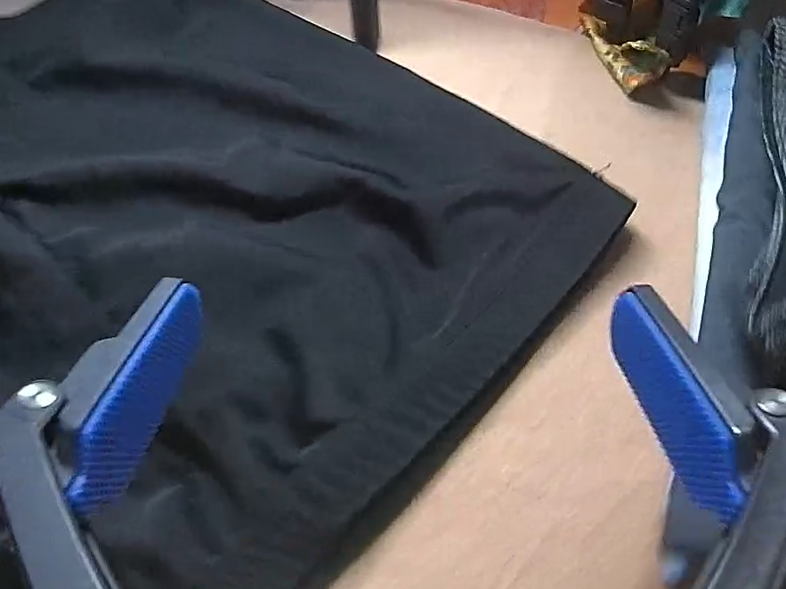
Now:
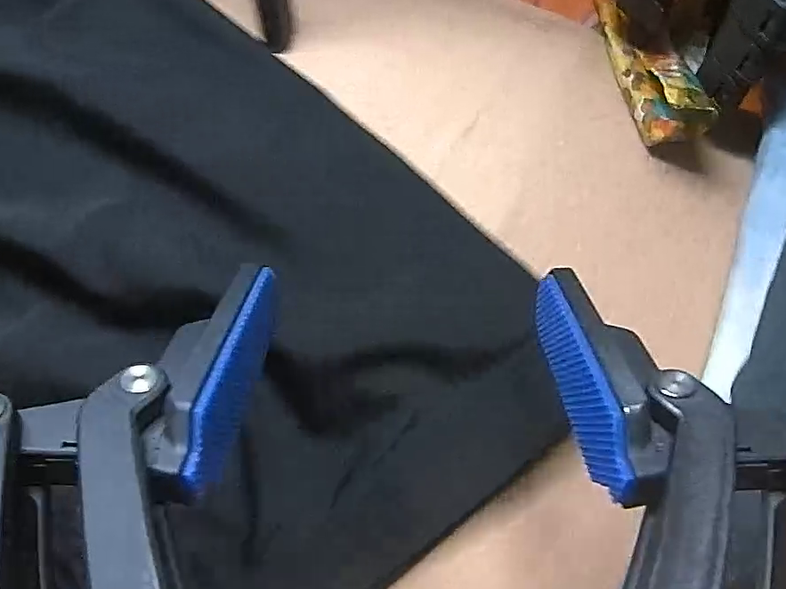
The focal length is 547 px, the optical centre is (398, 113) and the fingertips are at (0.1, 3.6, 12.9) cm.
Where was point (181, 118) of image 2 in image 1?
[310, 86]
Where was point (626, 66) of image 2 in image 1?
[606, 50]
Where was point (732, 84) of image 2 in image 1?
[675, 40]
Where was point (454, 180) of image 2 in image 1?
[505, 116]
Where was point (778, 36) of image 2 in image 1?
out of view
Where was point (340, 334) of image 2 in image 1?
[444, 195]
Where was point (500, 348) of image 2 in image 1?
[559, 187]
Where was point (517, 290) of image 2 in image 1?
[564, 164]
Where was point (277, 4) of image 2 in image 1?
[373, 16]
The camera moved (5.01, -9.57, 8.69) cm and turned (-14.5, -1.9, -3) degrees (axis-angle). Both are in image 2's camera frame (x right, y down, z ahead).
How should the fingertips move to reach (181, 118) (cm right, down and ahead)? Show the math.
Match in image 1: (310, 86)
Lens distortion: small
With the camera's turn undone = (310, 86) rotated by (14.5, 1.9, 3) degrees = (330, -62)
Parallax in y = -62 − 118 = -180 px
Pixels from centre = -62 − 113 = -175 px
Depth = (focal length × move down − pixels from centre × move ahead) ÷ parallax = (547 × (-9.57) − (-175) × 8.69) ÷ (-180) = (-5234.79 − (-1520.75)) ÷ (-180) = -3714.04 ÷ (-180) = 20.6 cm
Right of the camera ≈ -8.7 cm
Down from the camera ≈ 0.2 cm
Offset = (right, down, depth) − fingertips = (-8.7, 0.2, 20.6) − (0.1, 3.6, 12.9) = (-8.8, -3.4, 7.7) cm
Is that point where the fingertips would close? no
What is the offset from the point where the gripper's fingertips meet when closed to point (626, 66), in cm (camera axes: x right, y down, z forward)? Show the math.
Match in image 1: (606, 50)
Lens distortion: small
With the camera's turn undone = (606, 50) rotated by (14.5, 1.9, 3) degrees = (648, -87)
Parallax in y = -87 − 66 = -153 px
Pixels from centre = -87 − 113 = -200 px
Depth = (focal length × move down − pixels from centre × move ahead) ÷ parallax = (547 × (-9.57) − (-200) × 8.69) ÷ (-153) = (-5234.79 − (-1738)) ÷ (-153) = -3496.79 ÷ (-153) = 22.9 cm
Right of the camera ≈ 10.2 cm
Down from the camera ≈ -2.1 cm
Offset = (right, down, depth) − fingertips = (10.2, -2.1, 22.9) − (0.1, 3.6, 12.9) = (10.1, -5.7, 10.0) cm
Is that point where the fingertips would close? no
